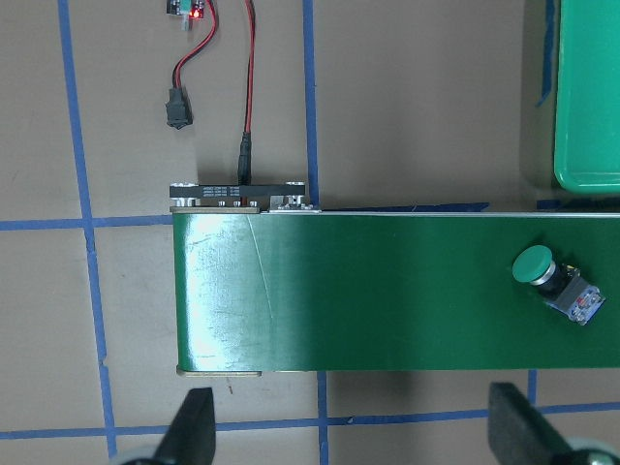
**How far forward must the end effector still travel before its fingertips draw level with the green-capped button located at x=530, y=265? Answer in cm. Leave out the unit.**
25.2

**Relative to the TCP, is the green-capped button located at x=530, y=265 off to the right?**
yes

